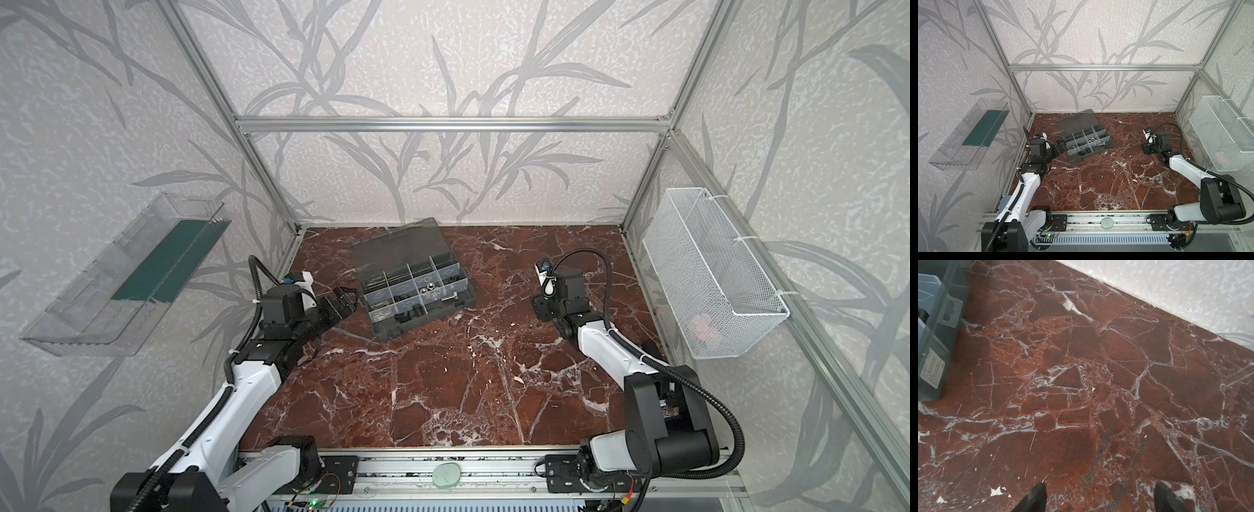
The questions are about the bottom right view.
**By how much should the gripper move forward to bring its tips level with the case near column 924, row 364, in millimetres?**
I'd say 103 millimetres.

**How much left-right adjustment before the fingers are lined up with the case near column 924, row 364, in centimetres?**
It's 18.0 centimetres left.

